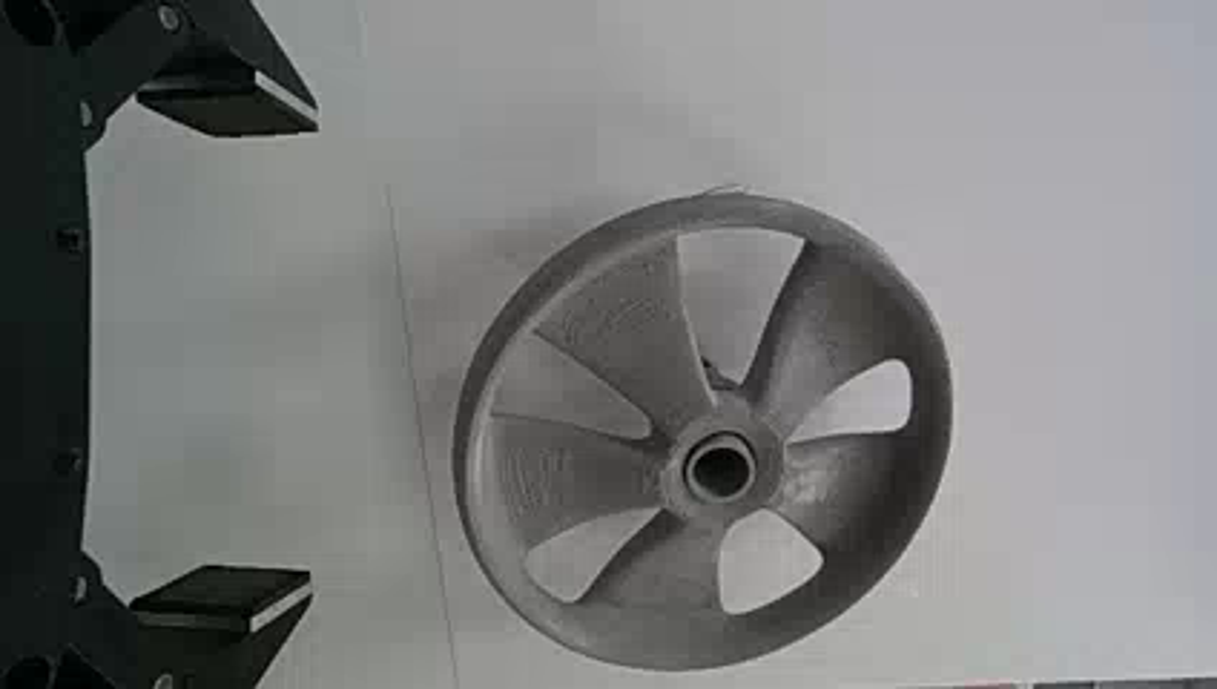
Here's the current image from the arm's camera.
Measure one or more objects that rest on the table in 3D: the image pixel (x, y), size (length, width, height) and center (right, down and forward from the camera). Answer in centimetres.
- gray plastic fan wheel: [609, 300], [28.2, 27.0, 13.3], [6.0, 5.2, 38.1] cm

